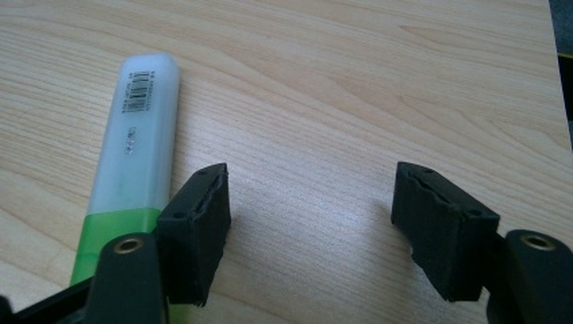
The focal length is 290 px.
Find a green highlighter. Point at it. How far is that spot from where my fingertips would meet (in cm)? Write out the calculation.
Where the fingertips would meet: pixel (309, 178), depth ~ 11.2 cm
Green highlighter: pixel (131, 182), depth ~ 9.7 cm
Ahead = object depth - fingertip depth = 9.7 - 11.2 = -1.5 cm
Right of the fingertips ~ -6.0 cm
Down from the fingertips ~ 0.0 cm
Total distance = sqrt(ahead**2 + right**2 + down**2) = sqrt((-1.5)**2 + (-6.0)**2 + 0.0**2) = 6.2 cm
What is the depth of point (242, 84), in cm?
14.2
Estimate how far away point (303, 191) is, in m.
0.113
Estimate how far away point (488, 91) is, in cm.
14.0
